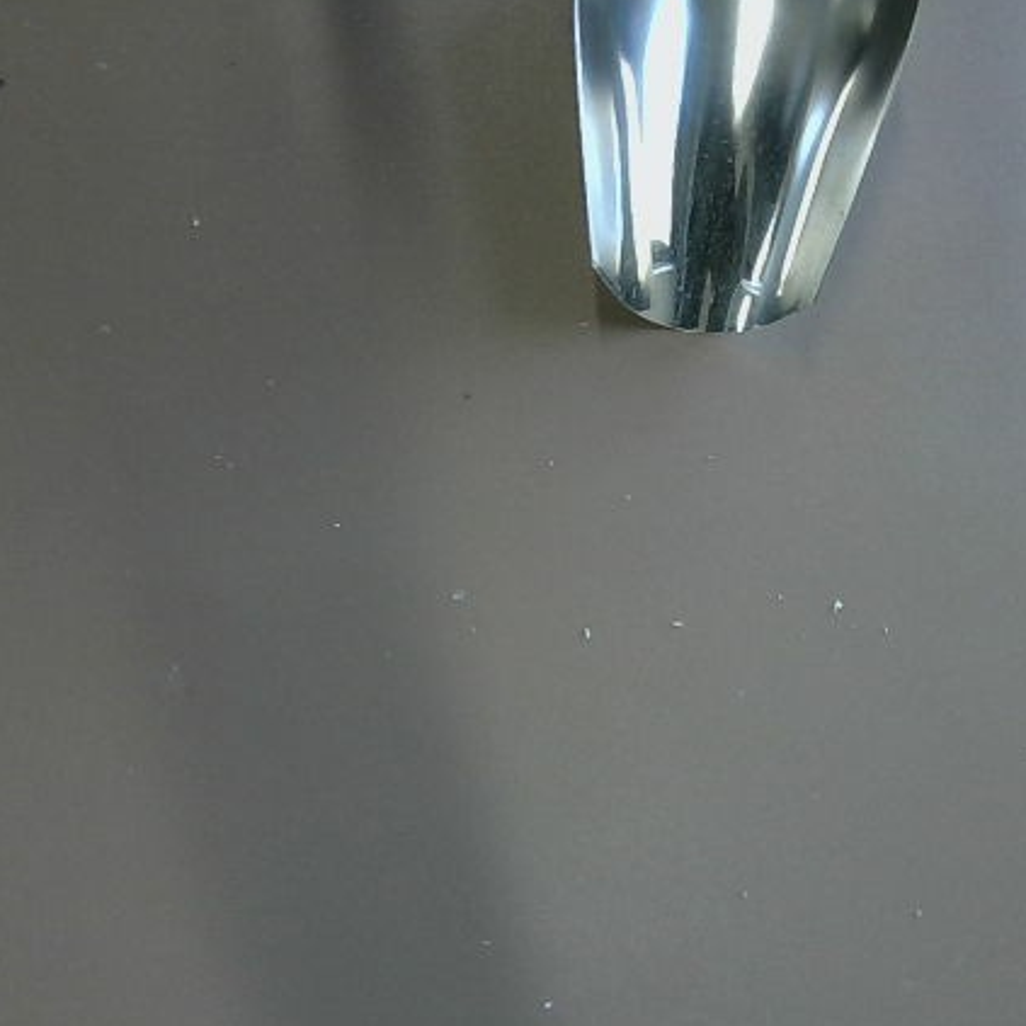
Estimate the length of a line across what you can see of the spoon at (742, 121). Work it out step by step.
Actual size: about 8.7 cm
Edges: (580, 121), (881, 121)
Size in the image = 881 - 580 = 301 px
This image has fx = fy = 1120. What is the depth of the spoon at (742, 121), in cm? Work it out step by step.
Distance from the camera = focal length * actual size / size in the image = 1120 * 8.7 / 301 = 32.4 cm
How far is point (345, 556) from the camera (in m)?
0.35
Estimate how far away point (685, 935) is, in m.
0.36
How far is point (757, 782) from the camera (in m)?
0.36
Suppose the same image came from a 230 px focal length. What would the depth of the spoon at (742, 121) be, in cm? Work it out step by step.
Distance from the camera = focal length * actual size / size in the image = 230 * 8.7 / 301 = 6.6 cm
